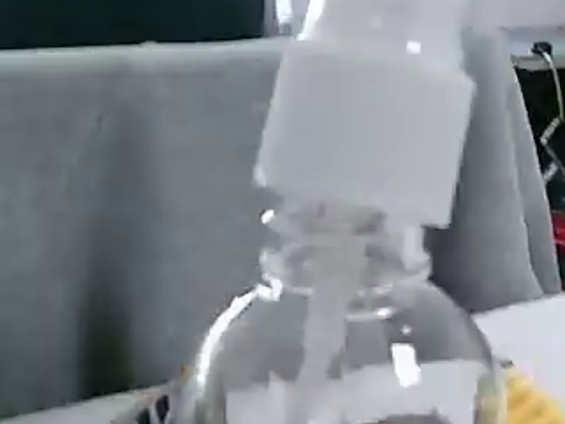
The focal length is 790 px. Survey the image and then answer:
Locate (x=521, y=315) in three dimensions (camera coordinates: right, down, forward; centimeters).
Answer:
(16.4, 7.1, 53.7)

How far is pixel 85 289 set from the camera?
48.3cm

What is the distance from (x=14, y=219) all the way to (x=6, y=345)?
0.253 feet

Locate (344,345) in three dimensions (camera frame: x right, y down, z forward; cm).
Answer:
(0.7, 1.6, 9.6)

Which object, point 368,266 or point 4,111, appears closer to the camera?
point 368,266

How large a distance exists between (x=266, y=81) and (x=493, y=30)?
19.2 cm

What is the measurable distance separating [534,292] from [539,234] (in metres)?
0.054

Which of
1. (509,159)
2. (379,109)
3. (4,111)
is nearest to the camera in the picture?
(379,109)

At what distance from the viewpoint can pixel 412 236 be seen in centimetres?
9.9

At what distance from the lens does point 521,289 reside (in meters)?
0.586

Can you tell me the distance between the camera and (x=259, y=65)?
482mm

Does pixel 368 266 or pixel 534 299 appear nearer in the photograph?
pixel 368 266

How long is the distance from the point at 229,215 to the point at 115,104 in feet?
0.310

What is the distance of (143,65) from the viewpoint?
0.460 m

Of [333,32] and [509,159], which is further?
[509,159]

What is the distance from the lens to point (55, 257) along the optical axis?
47.0cm

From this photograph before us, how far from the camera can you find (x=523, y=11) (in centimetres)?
255.7

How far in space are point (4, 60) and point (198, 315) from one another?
7.30 inches

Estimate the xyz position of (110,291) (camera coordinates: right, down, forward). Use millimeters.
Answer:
(-105, 48, 486)

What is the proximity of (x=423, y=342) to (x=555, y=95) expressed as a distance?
74.37 inches

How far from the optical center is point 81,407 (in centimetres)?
45.7

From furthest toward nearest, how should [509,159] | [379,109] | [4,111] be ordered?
[509,159], [4,111], [379,109]

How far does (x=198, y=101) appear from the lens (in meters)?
0.471
